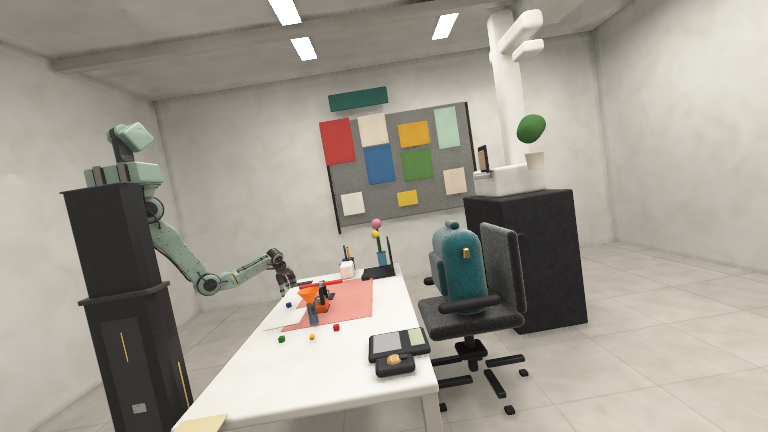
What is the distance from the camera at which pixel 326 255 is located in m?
4.76

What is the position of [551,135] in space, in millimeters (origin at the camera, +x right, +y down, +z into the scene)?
(2410, -1158, 4715)

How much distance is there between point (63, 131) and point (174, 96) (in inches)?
63.89

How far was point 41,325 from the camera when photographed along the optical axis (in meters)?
2.62

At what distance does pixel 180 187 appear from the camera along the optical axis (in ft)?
15.15

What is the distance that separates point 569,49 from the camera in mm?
4625

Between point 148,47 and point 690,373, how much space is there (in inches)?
191.35

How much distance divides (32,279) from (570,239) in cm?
429.0

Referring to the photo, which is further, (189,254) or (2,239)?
(2,239)

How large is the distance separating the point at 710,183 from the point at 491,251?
2957 mm

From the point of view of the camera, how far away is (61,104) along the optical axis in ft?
10.26

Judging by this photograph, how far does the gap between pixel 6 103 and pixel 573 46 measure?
623.0 centimetres

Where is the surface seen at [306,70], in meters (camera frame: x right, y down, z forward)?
(-1.028, -1.931, 4.349)

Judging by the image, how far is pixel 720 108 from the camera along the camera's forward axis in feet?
10.28

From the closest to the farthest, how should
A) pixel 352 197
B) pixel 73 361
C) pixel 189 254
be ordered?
1. pixel 189 254
2. pixel 73 361
3. pixel 352 197

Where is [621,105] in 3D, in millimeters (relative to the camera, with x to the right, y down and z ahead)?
(3125, -1454, 4312)

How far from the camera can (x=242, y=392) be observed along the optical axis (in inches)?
42.79

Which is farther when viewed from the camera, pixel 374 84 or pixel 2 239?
pixel 374 84

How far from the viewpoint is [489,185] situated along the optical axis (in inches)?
115.32

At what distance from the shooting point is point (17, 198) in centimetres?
260.5

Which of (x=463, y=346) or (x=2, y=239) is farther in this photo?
(x=2, y=239)

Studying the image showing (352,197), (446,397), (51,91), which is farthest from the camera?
(352,197)

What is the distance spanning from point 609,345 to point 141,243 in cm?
281.8
